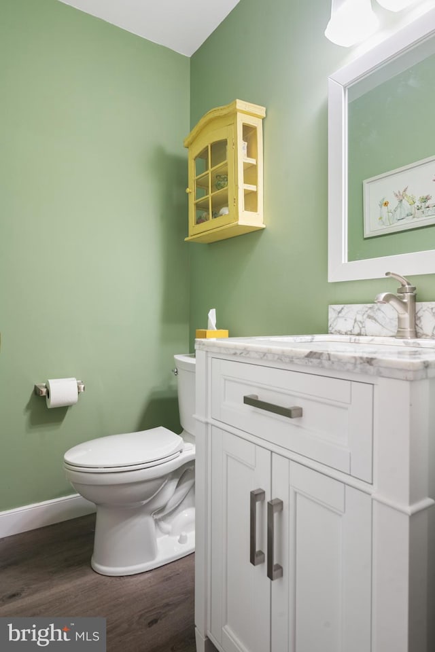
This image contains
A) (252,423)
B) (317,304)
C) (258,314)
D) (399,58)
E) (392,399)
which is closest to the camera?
(392,399)

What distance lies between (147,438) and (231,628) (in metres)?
0.83

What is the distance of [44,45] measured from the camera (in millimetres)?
1912

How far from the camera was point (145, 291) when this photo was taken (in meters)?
2.23

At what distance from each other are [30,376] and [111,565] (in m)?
0.91

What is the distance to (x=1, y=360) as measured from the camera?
1.83 meters

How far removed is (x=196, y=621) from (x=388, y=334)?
102 cm

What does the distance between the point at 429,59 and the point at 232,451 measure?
1.22 m

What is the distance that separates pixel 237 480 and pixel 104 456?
28.5 inches

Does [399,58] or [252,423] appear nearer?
[252,423]

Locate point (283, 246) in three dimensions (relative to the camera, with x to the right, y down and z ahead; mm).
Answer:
(276, -336, 1675)

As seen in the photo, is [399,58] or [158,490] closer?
[399,58]

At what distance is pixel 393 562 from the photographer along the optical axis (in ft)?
1.98

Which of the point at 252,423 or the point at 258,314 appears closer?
the point at 252,423

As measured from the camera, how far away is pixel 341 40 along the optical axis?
132 centimetres

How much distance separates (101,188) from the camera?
2.08 m

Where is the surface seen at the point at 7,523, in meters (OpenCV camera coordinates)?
(-0.97, 0.91, 1.83)

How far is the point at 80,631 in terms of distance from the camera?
124cm

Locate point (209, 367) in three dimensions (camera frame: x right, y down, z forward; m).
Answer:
(-0.02, 0.12, 1.13)

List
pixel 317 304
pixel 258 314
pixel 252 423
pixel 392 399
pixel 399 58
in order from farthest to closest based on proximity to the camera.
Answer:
pixel 258 314 > pixel 317 304 > pixel 399 58 > pixel 252 423 > pixel 392 399

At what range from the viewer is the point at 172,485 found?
1734mm

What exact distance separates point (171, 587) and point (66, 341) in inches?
46.3

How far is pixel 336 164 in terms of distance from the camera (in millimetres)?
1391
